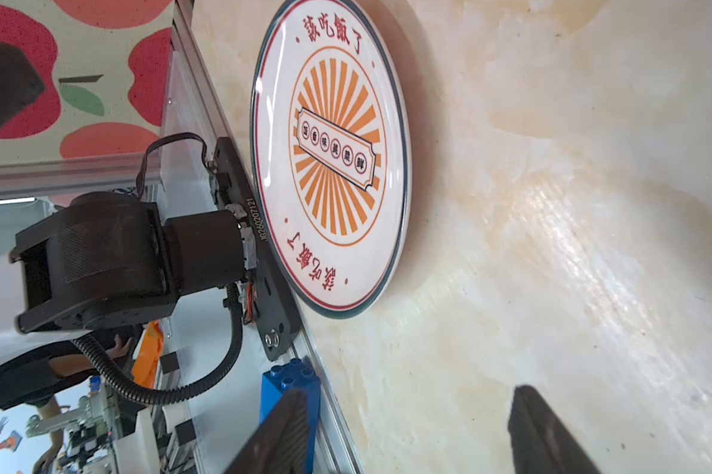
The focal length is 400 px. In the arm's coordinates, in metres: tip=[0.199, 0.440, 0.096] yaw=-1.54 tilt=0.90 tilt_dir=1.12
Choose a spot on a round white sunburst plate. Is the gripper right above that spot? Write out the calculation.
Round white sunburst plate: pixel (327, 104)
Spot straight below the gripper: (563, 314)
Error right in the picture: about -0.151 m
Error up in the picture: about 0.081 m
Picture right, in the arm's axes = (cos(yaw), sin(yaw)) = (cos(-1.54), sin(-1.54)) = (0.031, -1.000)
Picture up, in the arm's axes = (-sin(yaw), cos(yaw)) = (1.000, 0.031)
Move = error right * picture right + error up * picture up = -0.151 * (0.031, -1.000) + 0.081 * (1.000, 0.031) = (0.076, 0.154) m
Goal = tip + move = (0.199, 0.440) + (0.076, 0.154) = (0.275, 0.594) m
Length of the move = sqrt(0.076^2 + 0.154^2) = 0.172 m
Lined up (within 0.02 m)? 0.172 >= 0.02, so no
